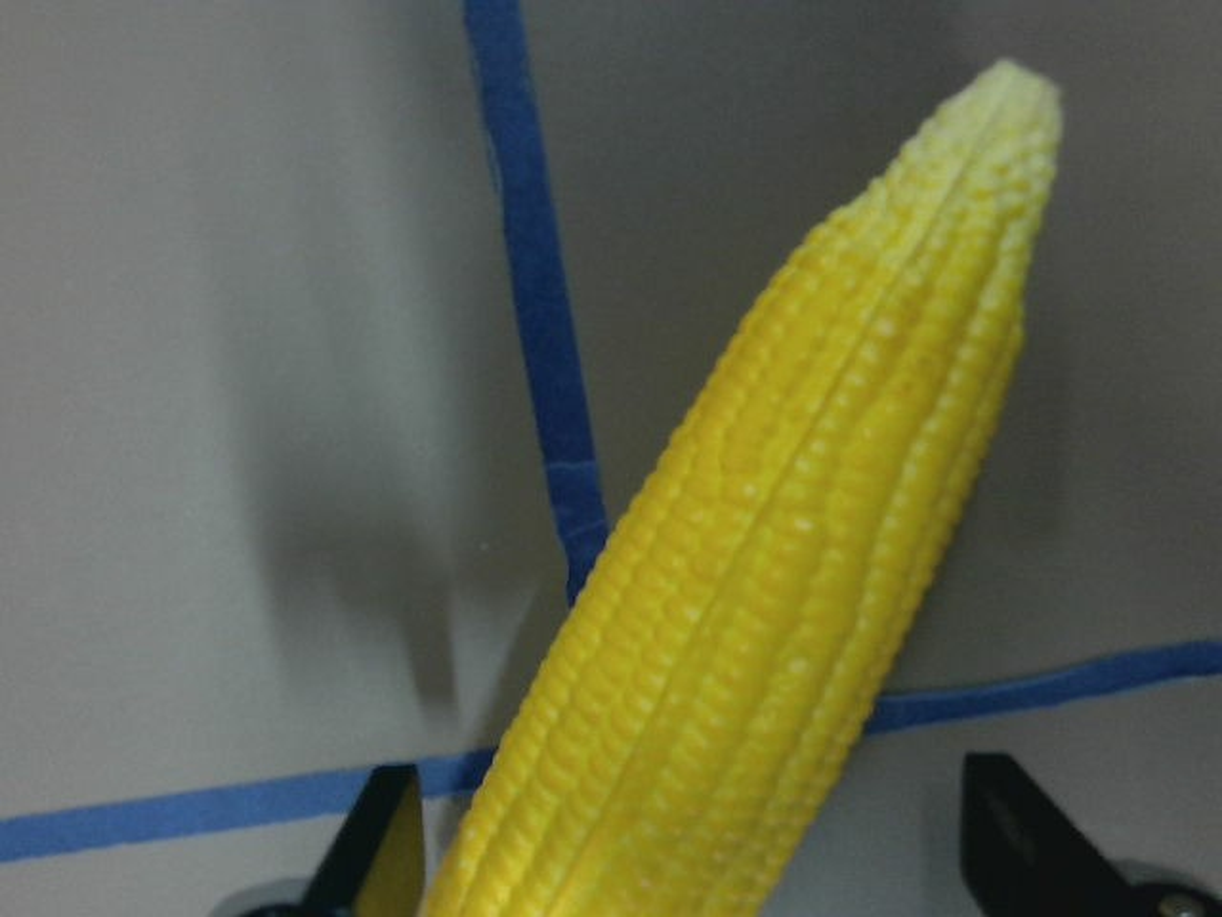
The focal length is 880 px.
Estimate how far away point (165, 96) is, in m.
0.155
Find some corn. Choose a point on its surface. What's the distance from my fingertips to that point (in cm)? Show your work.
Where the fingertips would meet: pixel (684, 778), depth ≈ 16.0 cm
Corn: pixel (839, 497), depth ≈ 12.9 cm
Forward = object depth - fingertip depth = 12.9 - 16.0 = -3.1 cm
Right of the fingertips ≈ 2.0 cm
Down from the fingertips ≈ -5.3 cm
Straight-line distance = sqrt(forward^2 + right^2 + down^2) = sqrt((-3.1)^2 + 2.0^2 + (-5.3)^2) = 6.5 cm
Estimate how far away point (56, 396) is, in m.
0.166
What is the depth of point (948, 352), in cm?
12.8
